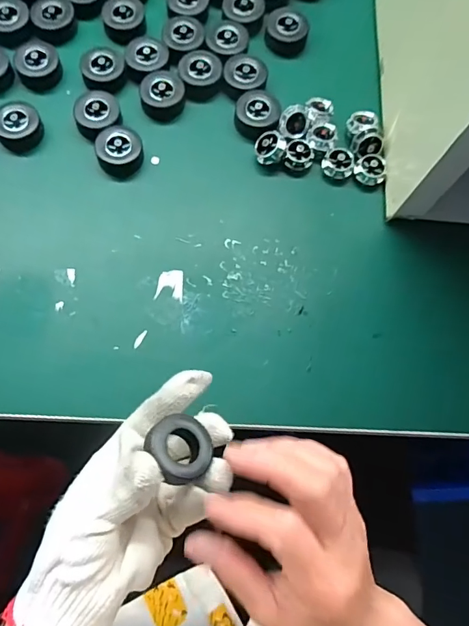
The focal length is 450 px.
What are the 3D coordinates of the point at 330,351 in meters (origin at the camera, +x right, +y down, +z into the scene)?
(0.072, 0.030, 0.345)

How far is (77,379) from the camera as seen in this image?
1.046ft

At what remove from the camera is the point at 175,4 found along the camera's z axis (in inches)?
17.20

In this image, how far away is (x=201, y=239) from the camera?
0.368m

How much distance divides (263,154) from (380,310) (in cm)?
15.9

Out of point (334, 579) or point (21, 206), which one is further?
point (21, 206)

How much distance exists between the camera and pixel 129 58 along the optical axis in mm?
410

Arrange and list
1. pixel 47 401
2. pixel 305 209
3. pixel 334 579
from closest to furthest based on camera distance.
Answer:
pixel 334 579 < pixel 47 401 < pixel 305 209

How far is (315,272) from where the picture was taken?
1.206ft

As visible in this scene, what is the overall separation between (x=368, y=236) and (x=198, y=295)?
148mm

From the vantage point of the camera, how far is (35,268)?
13.67 inches

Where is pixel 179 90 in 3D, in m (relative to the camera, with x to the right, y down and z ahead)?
(-0.048, -0.189, 0.401)

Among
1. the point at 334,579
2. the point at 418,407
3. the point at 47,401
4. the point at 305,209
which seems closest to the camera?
the point at 334,579

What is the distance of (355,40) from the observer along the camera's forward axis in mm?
455

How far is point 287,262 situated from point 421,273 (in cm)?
10.9

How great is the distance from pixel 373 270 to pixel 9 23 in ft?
1.269

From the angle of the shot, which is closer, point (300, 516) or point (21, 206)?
point (300, 516)

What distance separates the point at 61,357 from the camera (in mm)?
322

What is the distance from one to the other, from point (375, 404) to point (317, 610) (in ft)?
0.561

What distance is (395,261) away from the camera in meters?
0.381

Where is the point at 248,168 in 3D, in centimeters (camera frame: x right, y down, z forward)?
(1.1, -12.1, 39.5)

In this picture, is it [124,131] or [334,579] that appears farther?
[124,131]

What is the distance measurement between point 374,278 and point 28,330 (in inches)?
10.64
